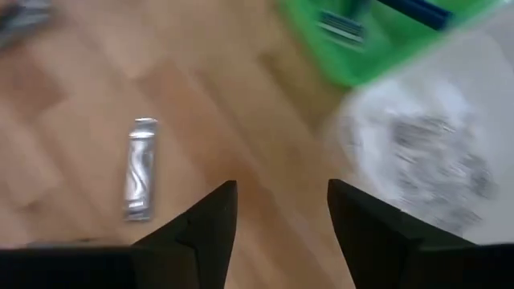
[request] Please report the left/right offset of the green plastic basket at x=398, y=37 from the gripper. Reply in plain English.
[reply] Roughly 103 mm to the right for the green plastic basket.
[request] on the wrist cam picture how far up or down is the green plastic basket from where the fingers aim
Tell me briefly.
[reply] 64 mm up in the wrist view.
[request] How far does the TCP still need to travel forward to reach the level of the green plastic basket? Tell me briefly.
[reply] 136 mm from the fingertips.
